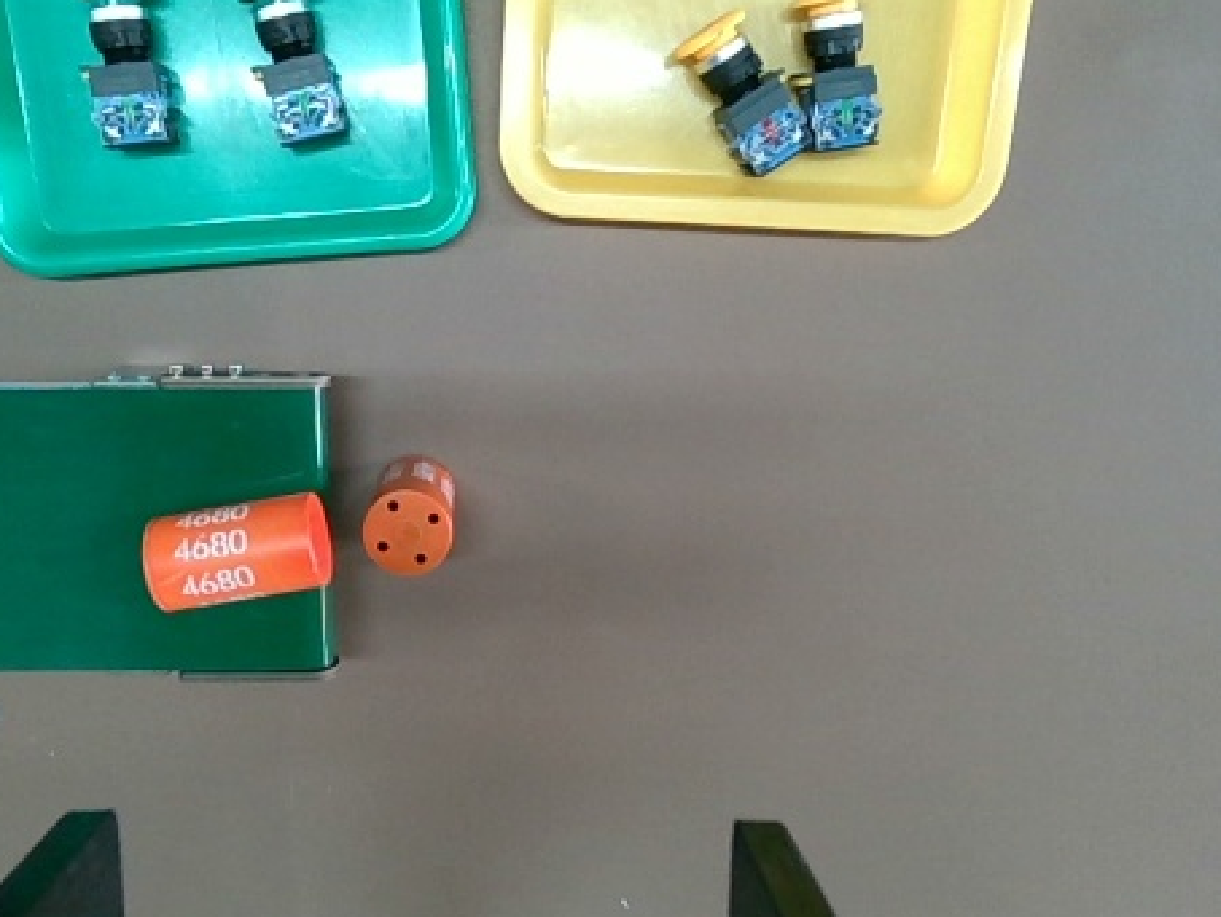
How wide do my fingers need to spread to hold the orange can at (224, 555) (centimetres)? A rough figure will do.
4
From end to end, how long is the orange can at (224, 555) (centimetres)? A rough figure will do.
9
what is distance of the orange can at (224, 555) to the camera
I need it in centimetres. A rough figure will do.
50
